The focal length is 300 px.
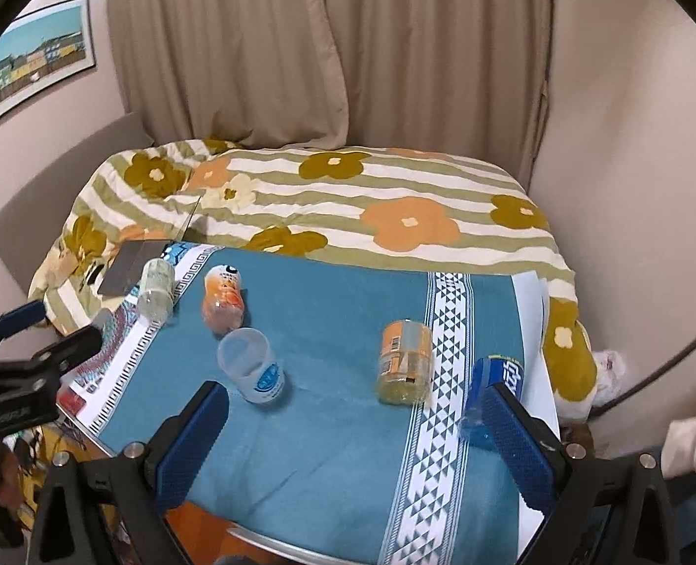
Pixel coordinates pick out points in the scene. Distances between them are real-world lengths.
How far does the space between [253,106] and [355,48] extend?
0.585 meters

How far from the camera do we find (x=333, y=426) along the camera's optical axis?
310mm

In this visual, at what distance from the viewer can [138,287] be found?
483 mm

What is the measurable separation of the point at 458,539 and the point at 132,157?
5.354ft

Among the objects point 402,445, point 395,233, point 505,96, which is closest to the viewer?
point 402,445

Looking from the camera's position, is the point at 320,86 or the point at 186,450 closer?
the point at 186,450

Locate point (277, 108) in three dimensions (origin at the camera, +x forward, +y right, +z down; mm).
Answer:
(1298, -348, -871)

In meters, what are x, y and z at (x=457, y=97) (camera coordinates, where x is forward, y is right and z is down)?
(1.159, 0.504, -0.876)

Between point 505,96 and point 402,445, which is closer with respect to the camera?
point 402,445

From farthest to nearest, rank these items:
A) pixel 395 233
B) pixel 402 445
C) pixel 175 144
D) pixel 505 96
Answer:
pixel 175 144 > pixel 505 96 > pixel 395 233 > pixel 402 445

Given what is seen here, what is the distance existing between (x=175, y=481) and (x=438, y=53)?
1.517m

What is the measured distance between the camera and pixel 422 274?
48.3 cm

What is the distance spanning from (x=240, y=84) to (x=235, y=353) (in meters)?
1.513

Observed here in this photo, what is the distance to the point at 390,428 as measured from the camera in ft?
1.002

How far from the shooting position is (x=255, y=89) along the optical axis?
4.040ft

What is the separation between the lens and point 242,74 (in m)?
1.189

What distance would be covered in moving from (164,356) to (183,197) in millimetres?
962

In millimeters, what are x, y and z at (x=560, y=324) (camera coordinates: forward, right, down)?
(502, 432, 80)

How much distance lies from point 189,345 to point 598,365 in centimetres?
92.7

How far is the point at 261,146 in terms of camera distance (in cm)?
149.9

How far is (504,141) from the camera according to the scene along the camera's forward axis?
4.078ft

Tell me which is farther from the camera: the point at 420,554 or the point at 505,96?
the point at 505,96

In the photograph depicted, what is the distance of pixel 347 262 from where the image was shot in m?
0.777
